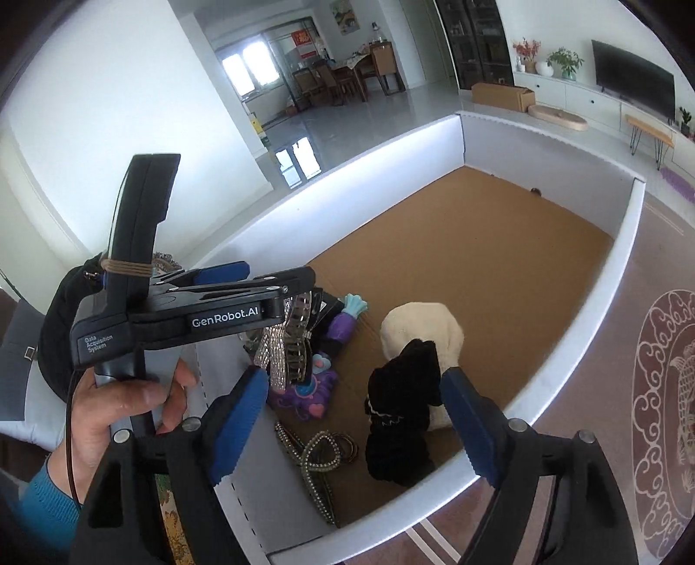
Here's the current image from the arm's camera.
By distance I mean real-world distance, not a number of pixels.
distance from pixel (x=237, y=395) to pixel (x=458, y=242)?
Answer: 25 cm
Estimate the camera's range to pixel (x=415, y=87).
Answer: Close to 308 cm.
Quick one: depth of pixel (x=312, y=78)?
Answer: Around 344 cm.
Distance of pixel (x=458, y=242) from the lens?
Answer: 26 cm, roughly.
